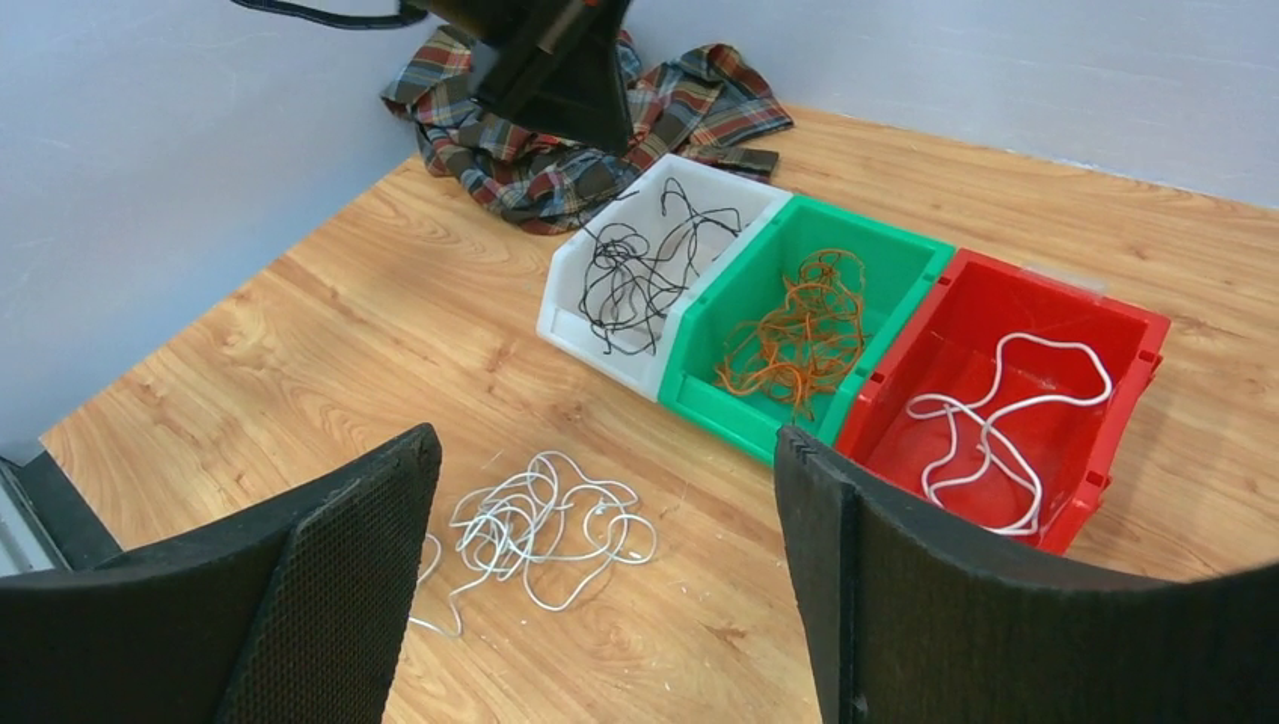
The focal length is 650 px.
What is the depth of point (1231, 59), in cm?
45.1
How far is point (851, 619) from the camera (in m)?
0.096
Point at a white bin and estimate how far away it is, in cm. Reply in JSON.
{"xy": [717, 189], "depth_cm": 51.6}
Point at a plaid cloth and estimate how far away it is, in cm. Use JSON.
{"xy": [543, 180], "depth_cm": 64.2}
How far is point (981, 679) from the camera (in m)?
0.062
